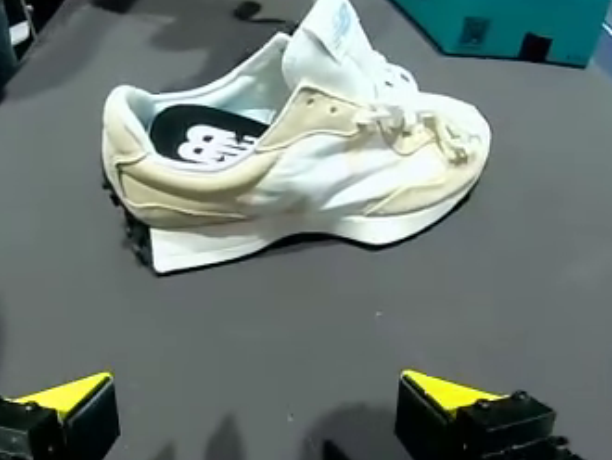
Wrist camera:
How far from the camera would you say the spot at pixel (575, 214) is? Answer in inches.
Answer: 12.1 inches or so.
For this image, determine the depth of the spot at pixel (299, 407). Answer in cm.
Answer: Close to 21.3 centimetres.
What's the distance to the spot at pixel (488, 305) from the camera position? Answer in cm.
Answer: The depth is 25.5 centimetres.
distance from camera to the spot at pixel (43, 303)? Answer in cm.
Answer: It's about 24.0 centimetres away.
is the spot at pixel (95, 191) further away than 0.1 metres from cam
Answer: Yep.
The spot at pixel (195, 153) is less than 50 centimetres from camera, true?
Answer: Yep.
